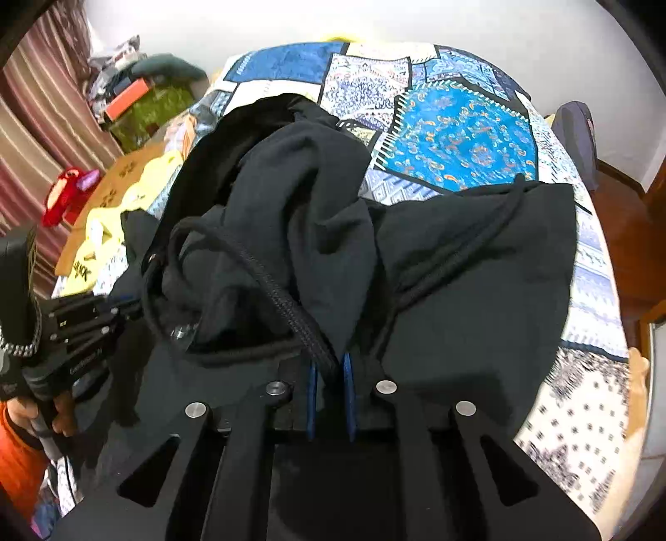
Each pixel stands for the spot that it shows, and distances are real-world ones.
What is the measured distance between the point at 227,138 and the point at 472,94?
1.171ft

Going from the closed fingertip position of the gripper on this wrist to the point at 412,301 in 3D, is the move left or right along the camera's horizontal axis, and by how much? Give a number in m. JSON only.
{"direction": "right", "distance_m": 0.050}

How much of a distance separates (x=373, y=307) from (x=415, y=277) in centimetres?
3.1

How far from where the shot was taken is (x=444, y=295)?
5.57 inches

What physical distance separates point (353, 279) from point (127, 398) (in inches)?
9.02

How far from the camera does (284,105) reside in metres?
0.209

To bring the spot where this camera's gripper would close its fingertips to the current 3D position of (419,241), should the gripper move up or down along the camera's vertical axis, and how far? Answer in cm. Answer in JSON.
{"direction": "up", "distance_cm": 5.6}

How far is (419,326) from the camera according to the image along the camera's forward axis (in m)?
0.140

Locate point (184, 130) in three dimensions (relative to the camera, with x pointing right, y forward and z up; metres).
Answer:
(-0.311, 0.440, 0.320)

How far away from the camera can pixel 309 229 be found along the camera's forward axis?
14.9cm

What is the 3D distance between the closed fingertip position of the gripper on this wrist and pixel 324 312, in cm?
1.8

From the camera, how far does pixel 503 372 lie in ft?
0.377

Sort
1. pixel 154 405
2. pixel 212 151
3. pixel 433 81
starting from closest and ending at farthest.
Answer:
pixel 154 405 → pixel 212 151 → pixel 433 81

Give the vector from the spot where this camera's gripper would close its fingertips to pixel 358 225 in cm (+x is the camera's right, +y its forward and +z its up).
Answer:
(1.8, 1.7, 6.5)

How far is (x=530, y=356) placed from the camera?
4.44 inches

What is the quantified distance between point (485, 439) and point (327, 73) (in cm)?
57.0

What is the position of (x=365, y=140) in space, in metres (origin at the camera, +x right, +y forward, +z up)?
(0.045, 0.254, 0.149)

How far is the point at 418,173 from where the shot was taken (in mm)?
232

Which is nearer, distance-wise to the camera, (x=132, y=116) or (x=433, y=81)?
(x=433, y=81)

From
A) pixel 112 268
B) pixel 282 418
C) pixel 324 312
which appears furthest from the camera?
pixel 112 268

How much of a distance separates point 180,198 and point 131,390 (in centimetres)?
18.5

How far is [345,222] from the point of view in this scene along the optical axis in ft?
0.482

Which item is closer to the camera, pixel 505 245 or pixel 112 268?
pixel 505 245

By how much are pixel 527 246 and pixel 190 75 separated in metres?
1.795

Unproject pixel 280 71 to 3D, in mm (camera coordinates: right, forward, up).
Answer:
(-90, 390, 408)

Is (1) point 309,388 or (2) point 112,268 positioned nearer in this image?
(1) point 309,388

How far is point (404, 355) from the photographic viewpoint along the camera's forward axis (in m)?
0.136
